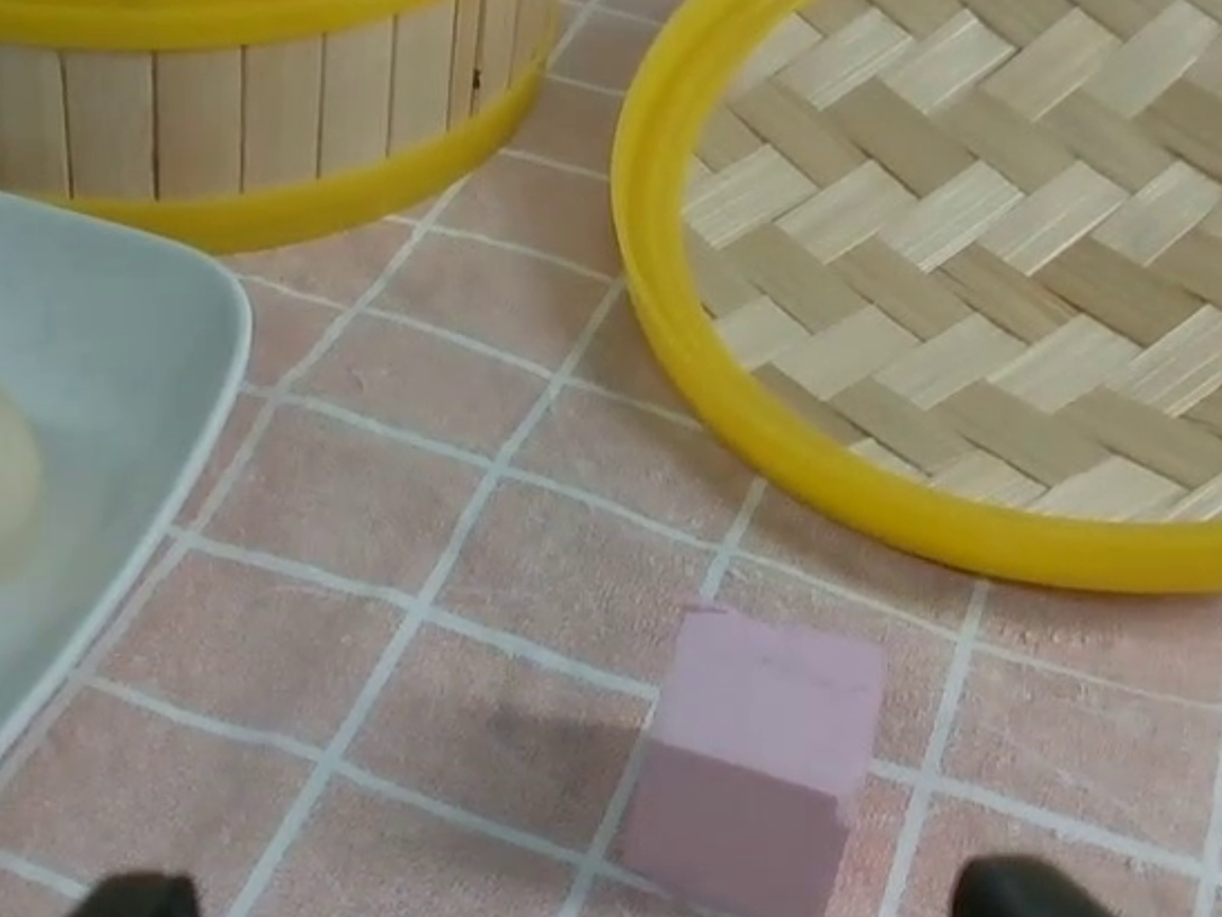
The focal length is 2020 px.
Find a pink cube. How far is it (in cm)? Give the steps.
Pixel: (770, 703)
Opposite edges: (716, 909), (789, 628)
Apparent span = √((789 − 716)² + (909 − 628)²) = 290 px
Actual span ≈ 4.7 cm
Depth = focal length × actual span ÷ apparent span = 2020 × 4.7 ÷ 290 = 32.7 cm
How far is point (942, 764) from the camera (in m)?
0.359
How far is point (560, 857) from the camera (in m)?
0.338
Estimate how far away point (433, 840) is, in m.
0.338
